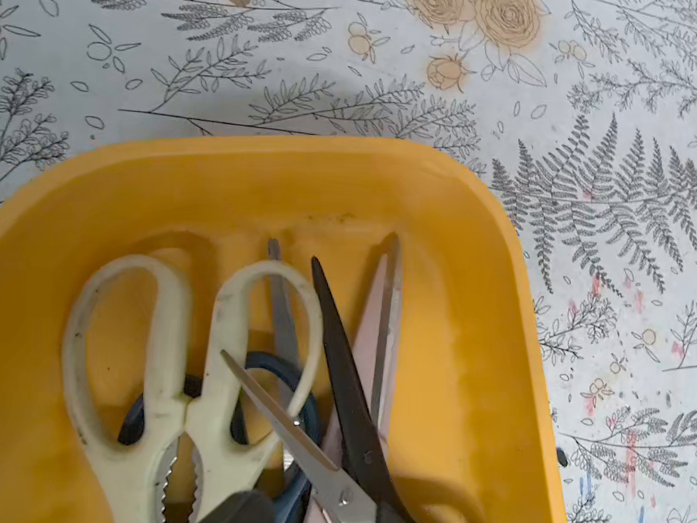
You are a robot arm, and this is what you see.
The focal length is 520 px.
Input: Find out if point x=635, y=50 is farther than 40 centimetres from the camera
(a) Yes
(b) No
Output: b
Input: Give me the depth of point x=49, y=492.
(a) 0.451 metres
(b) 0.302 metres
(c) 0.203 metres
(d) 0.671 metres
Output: c
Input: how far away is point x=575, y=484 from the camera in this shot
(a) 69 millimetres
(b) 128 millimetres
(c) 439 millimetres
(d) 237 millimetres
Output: d
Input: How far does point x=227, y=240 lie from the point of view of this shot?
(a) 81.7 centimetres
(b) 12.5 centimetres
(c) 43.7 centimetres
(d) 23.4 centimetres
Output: d
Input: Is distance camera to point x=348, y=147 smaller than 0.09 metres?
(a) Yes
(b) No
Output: b
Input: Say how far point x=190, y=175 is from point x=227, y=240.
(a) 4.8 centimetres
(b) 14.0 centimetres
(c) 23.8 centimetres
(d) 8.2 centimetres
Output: a
